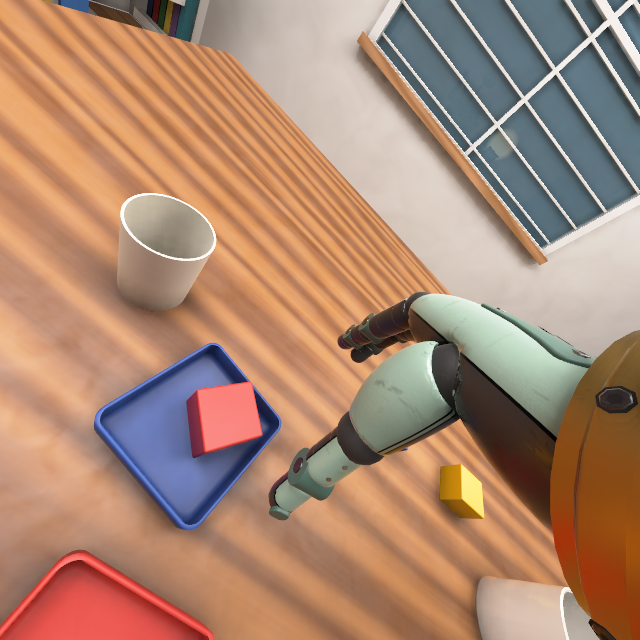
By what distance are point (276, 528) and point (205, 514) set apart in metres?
0.079

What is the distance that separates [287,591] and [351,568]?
73mm

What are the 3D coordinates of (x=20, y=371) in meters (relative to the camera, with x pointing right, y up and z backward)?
(-0.216, -0.037, -0.190)

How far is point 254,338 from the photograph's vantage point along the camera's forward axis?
0.322 metres

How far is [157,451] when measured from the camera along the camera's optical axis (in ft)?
0.697

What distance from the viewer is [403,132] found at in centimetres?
167.9

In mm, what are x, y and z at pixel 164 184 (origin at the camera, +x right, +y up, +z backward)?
(-207, 181, -352)

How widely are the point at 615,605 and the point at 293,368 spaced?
314mm

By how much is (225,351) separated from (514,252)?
219.0 cm

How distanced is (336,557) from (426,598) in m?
0.135

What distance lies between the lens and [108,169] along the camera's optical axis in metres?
0.311

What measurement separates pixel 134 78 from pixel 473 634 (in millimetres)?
895

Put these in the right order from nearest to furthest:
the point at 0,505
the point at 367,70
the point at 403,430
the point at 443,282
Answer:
the point at 403,430, the point at 0,505, the point at 367,70, the point at 443,282

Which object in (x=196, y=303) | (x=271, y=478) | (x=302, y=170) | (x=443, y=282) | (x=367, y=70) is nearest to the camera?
(x=271, y=478)

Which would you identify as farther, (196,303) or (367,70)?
(367,70)

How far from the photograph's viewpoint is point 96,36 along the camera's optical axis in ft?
1.346

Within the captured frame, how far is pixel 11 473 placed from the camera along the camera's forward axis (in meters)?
0.166

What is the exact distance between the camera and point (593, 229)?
5.162 ft

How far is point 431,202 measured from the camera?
1.844m

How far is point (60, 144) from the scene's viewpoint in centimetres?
29.0

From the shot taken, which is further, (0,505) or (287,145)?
(287,145)

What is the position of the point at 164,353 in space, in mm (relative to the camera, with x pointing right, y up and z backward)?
(-149, -32, -253)

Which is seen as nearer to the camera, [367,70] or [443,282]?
[367,70]
